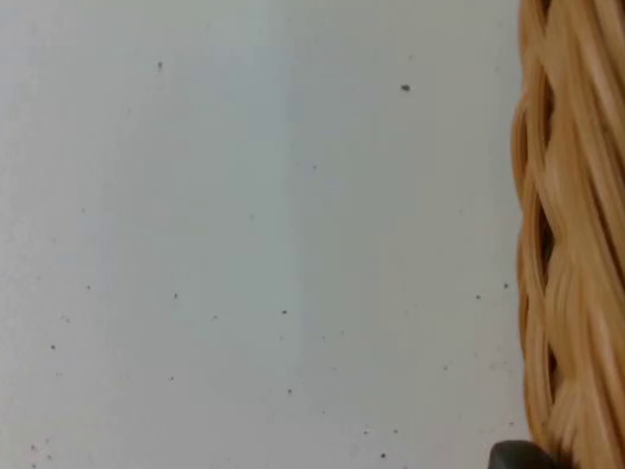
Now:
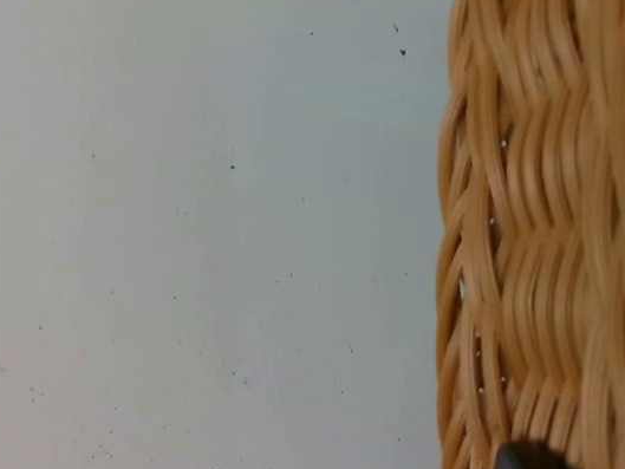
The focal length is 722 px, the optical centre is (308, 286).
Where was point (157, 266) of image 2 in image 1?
[261, 252]
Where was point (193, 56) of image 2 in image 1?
out of view
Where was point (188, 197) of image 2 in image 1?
[327, 130]
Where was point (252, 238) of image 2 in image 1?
[442, 209]
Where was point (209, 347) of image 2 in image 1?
[344, 407]
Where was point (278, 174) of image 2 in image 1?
[504, 89]
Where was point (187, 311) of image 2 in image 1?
[308, 336]
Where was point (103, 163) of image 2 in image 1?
[181, 66]
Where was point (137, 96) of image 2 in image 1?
out of view
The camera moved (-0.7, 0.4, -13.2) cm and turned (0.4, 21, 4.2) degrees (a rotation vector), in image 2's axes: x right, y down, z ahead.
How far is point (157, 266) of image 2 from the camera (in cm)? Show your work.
In image 1: (261, 252)
Lens distortion: small
Corrected for the turn = (261, 252) rotated by (-0.4, -21, -4.2) degrees = (-27, 268)
Disparity in x = -27 - 157 = -184 px
Pixels from centre = -27 - 308 = -335 px
Depth = (focal length × move right - pixels from centre × move ahead) / disparity = (722 × (-0.7) - (-335) × (-13.2)) / (-184) = (-505.4 - 4422) / (-184) = -4927.4 / (-184) = 26.8 cm
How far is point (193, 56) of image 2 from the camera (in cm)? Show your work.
In image 1: out of view, so can't triangulate
Estimated depth ≈ 27.6 cm
